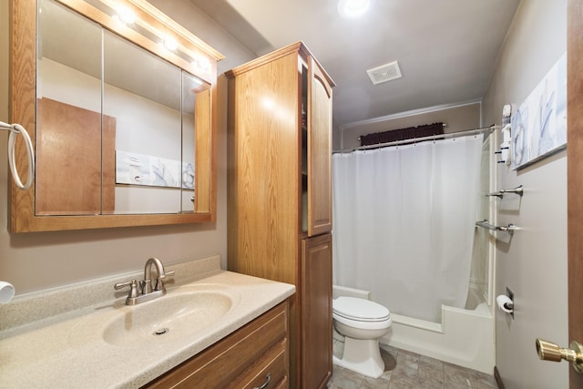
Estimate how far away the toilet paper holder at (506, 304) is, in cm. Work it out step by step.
Edges: (506, 286), (506, 313)
Physical size ≈ 16.1 cm
Size in pixels = 313 − 286 = 27 px
Focal length ≈ 230 px
Depth = focal length × physical size ÷ size in pixels = 230 × 16.1 ÷ 27 = 137.1 cm
